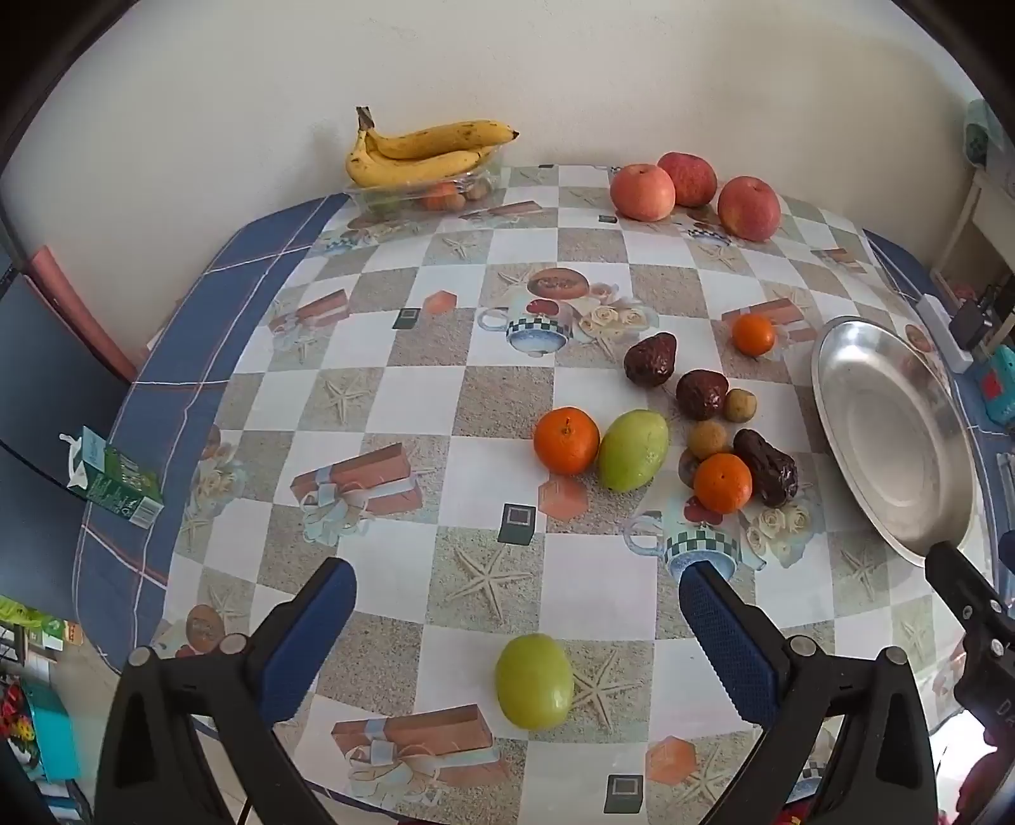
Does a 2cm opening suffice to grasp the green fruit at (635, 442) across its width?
no
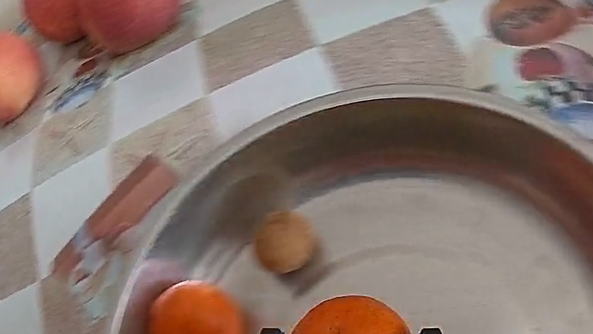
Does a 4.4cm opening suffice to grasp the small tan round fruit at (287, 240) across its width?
yes
